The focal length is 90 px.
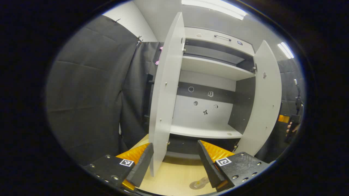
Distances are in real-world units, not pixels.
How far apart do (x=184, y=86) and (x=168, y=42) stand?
22.01 inches

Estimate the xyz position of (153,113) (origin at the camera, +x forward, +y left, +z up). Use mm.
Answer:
(183, 45, -33)

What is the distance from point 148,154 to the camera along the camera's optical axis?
0.11 metres

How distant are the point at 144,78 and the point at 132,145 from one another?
108.1 cm

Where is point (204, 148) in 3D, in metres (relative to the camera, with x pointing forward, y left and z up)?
(0.115, -0.051, -0.092)

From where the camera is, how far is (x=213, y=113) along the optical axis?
70.1cm

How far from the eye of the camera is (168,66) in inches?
7.87

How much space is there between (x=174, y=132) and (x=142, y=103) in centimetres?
66.8

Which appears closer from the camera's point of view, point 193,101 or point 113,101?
point 193,101

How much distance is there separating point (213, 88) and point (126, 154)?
2.455ft

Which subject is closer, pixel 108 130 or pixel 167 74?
pixel 167 74

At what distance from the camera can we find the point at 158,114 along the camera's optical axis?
0.653 ft

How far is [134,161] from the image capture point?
7.9 cm

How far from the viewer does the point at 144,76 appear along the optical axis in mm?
988

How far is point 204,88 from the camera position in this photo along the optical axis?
27.43 inches

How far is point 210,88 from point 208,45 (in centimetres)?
39.3

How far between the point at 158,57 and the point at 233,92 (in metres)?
0.99

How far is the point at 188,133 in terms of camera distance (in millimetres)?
449

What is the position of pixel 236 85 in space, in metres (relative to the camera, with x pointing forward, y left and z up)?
(0.632, -0.571, 0.146)

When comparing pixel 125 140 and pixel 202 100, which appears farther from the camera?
pixel 125 140

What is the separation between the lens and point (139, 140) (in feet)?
3.30

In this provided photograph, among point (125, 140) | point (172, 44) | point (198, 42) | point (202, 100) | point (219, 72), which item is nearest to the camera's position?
point (172, 44)

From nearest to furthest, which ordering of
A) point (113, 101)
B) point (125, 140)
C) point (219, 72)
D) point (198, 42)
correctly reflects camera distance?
point (198, 42) → point (219, 72) → point (113, 101) → point (125, 140)
